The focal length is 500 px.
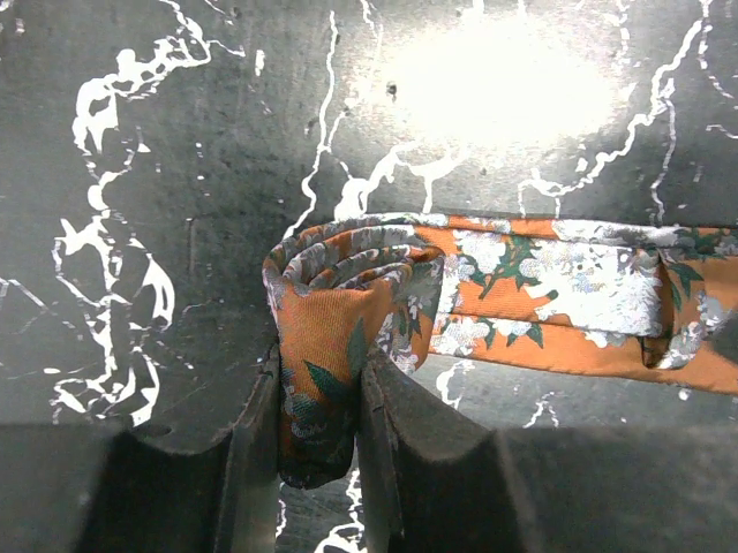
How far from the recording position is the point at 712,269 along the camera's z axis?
200 mm

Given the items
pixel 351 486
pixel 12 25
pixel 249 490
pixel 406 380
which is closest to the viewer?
pixel 249 490

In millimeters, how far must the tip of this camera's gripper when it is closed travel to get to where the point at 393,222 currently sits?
69

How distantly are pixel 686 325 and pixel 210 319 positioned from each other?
18.8 centimetres

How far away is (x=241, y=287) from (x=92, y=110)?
90 mm

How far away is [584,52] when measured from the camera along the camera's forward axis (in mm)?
188

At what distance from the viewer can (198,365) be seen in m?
0.212

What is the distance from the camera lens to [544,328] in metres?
0.201

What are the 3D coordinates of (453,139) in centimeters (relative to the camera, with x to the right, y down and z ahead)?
(3.2, -5.2, 19.3)

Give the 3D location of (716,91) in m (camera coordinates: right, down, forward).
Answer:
(0.127, -0.068, 0.193)

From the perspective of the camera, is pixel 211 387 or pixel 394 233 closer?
pixel 211 387

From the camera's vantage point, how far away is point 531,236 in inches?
7.82

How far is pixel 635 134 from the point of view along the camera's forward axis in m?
0.195

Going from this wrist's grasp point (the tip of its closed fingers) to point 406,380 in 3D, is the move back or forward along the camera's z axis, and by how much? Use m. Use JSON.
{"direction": "back", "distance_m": 0.047}

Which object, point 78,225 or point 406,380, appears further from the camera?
point 78,225

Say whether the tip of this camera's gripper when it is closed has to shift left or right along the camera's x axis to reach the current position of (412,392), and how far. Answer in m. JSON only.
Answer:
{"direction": "right", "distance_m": 0.023}

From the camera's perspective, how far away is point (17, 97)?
182 millimetres

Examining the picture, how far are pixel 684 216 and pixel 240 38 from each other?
18.3 cm

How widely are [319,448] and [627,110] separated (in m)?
0.167

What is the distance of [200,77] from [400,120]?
78 millimetres

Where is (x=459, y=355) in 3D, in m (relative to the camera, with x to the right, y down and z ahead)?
(0.037, 0.033, 0.210)

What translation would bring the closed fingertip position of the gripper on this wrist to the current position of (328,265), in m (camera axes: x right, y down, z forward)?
(0.002, -0.023, 0.008)

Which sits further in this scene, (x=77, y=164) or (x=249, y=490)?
(x=77, y=164)

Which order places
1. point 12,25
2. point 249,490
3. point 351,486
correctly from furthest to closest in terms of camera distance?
point 351,486 > point 12,25 > point 249,490

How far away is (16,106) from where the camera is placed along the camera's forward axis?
183mm

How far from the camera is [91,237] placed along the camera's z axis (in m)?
0.196

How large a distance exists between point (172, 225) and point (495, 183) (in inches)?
5.09
